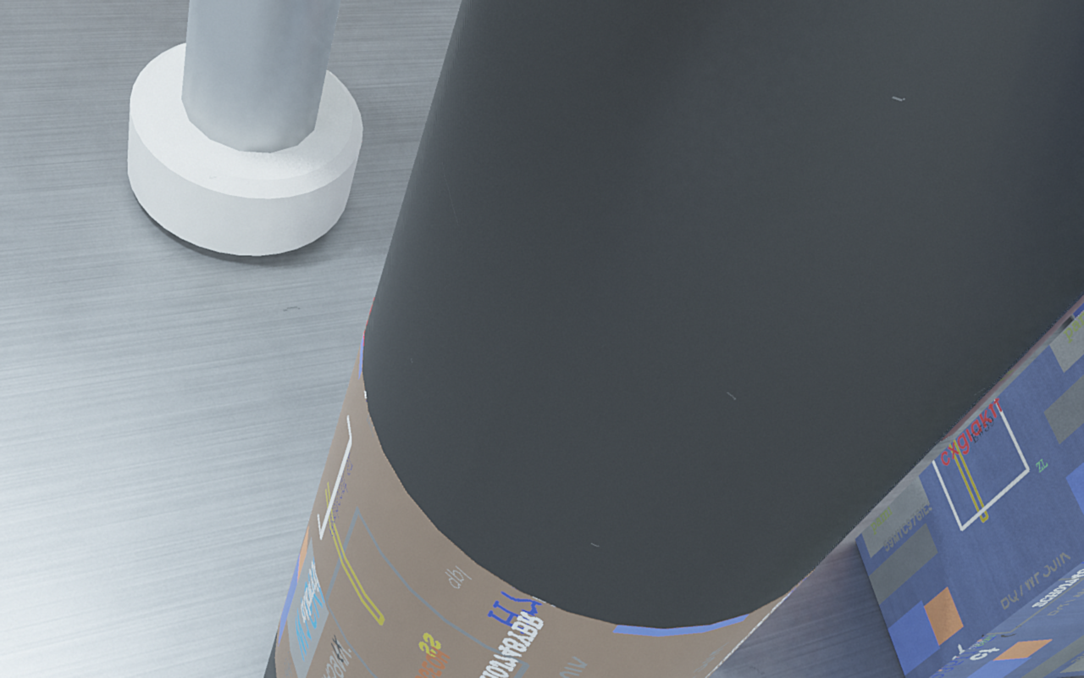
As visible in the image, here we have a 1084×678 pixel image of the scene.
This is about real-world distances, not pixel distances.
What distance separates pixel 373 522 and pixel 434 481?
26 millimetres

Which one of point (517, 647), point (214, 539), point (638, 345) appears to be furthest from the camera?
point (214, 539)

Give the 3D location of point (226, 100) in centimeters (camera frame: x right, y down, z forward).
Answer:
(-9.3, -7.1, 37.1)

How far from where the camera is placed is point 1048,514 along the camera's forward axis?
32.5 centimetres

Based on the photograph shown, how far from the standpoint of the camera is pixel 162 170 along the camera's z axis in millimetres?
381

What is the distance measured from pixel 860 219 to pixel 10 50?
0.384 m

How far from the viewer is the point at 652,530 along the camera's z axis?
0.166 metres

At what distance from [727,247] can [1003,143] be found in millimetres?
29

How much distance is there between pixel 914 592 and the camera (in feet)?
1.238

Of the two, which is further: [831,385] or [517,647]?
[517,647]

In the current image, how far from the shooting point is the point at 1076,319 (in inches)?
12.48

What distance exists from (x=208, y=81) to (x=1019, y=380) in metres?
0.245

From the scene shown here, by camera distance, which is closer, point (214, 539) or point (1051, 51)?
point (1051, 51)

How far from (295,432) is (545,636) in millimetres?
195

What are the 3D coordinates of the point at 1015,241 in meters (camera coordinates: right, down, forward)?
(0.049, -0.010, 0.129)

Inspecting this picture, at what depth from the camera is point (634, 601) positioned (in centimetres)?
18.1

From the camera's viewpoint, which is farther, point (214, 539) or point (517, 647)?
point (214, 539)

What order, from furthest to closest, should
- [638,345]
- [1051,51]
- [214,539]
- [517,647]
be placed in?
[214,539]
[517,647]
[638,345]
[1051,51]

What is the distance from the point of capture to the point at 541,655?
19.7 centimetres

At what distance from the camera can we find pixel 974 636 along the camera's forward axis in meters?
0.352

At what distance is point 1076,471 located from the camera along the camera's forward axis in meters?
0.316

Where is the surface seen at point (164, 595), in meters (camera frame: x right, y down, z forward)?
(-0.100, 0.068, 0.331)

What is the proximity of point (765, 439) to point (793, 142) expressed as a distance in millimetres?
40
